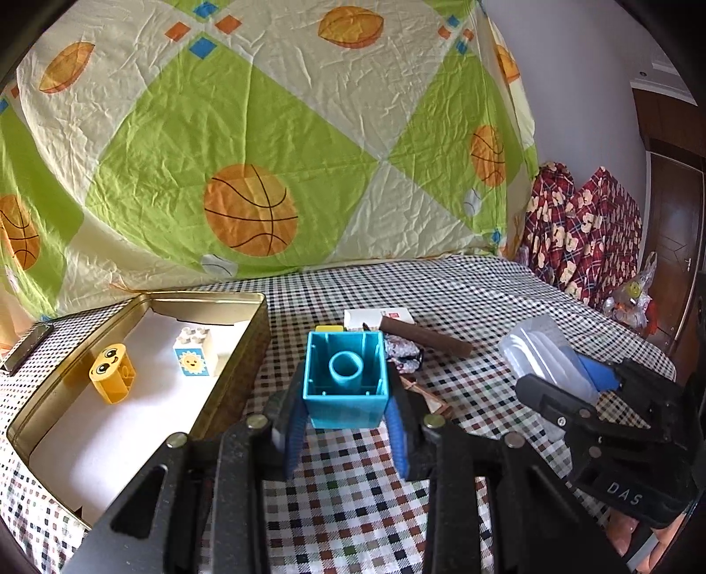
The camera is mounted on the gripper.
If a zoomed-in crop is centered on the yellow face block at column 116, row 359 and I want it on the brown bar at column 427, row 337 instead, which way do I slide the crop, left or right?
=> Right
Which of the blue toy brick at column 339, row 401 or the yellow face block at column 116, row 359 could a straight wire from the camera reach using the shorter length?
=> The blue toy brick
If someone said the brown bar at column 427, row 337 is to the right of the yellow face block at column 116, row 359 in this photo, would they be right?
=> Yes
